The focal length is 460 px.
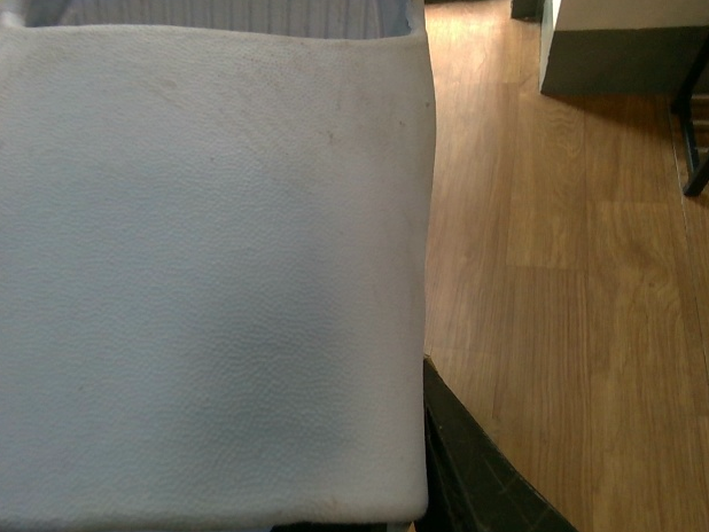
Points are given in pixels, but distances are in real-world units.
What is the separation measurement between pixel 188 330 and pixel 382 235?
0.031 m

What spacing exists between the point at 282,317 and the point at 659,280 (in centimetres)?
63.8

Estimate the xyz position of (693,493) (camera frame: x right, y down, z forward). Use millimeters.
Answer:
(337, 226, 452)

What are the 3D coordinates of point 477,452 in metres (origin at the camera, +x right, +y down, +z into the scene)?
(0.018, 0.028, 0.067)

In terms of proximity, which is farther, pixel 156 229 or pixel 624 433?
pixel 624 433

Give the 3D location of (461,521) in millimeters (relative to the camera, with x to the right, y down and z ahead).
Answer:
(14, 33, 58)

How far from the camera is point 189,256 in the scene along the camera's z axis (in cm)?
6.1

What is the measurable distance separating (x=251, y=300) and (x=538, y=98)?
834 millimetres

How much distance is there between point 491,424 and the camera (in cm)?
50.5

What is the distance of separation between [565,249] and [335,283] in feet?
1.996

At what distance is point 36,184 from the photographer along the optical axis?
0.062 metres

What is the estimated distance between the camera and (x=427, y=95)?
0.268 ft

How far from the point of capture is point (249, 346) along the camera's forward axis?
0.199 feet

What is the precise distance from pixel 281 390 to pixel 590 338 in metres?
0.565

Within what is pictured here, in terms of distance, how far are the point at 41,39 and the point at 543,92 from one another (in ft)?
2.774

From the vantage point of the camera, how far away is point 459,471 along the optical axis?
6.4 cm

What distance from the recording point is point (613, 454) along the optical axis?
0.478m

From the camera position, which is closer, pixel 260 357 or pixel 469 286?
pixel 260 357

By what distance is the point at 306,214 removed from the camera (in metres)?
0.065

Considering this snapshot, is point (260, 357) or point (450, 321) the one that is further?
point (450, 321)

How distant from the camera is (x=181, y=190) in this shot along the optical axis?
2.46 inches
